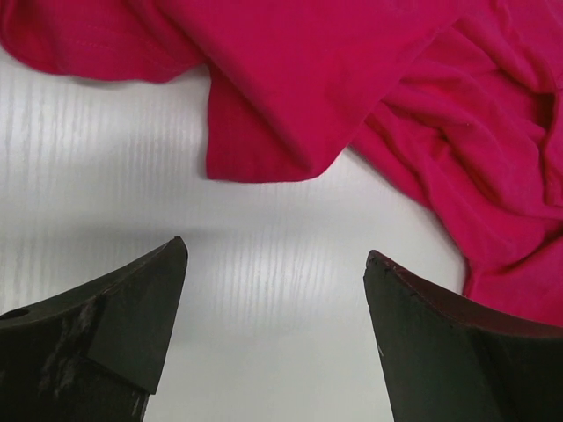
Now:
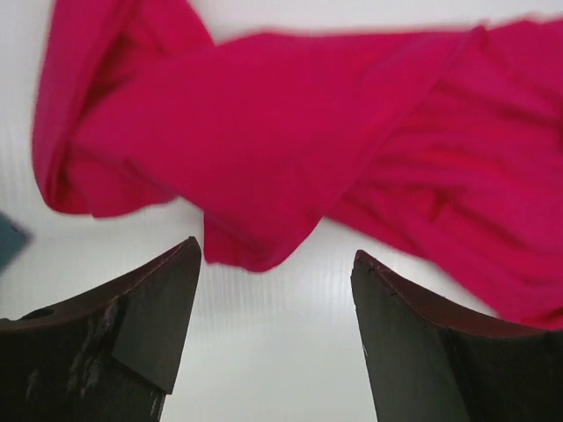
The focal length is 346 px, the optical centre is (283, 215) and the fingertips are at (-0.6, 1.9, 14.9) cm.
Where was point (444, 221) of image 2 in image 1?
[443, 164]
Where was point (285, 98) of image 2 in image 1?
out of view
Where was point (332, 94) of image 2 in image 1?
out of view
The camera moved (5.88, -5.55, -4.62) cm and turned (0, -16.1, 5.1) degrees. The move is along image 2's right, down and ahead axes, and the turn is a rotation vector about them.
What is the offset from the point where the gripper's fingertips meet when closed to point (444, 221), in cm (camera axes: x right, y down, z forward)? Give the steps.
In image 1: (443, 164)
Lens distortion: small
With the camera's turn undone = (443, 164) rotated by (0, 16.1, -5.1) degrees = (576, 132)
Parallax in x = 576 - 444 = 132 px
Pixels from centre = 576 - 283 = 293 px
Depth = (focal length * move right - pixels from centre * move ahead) / parallax = (346 * 5.88 - 293 * (-4.62)) / 132 = (2034.48 - (-1353.66)) / 132 = 3388.14 / 132 = 25.7 cm
Right of the camera = (x - centre x) * depth / focal length = (444 - 283) * 25.7 / 346 = 12.0 cm
Down from the camera = (y - centre y) * depth / focal length = (221 - 215) * 25.7 / 346 = 0.4 cm
Offset = (right, down, depth) - fingertips = (12.0, 0.4, 25.7) - (-0.6, 1.9, 14.9) = (12.6, -1.5, 10.8) cm
If I closed now, would that point be between the fingertips? no
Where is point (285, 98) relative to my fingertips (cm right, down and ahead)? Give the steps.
In image 1: out of view, so can't triangulate
Depth by eye ≈ 20.8 cm
Right of the camera = (x - centre x) * depth / focal length = (285 - 283) * 20.8 / 346 = 0.1 cm
Down from the camera = (y - centre y) * depth / focal length = (98 - 215) * 20.8 / 346 = -7.0 cm
Offset = (right, down, depth) - fingertips = (0.1, -7.0, 20.8) - (-0.6, 1.9, 14.9) = (0.7, -8.9, 5.9) cm
If I closed now, would that point be between the fingertips? no
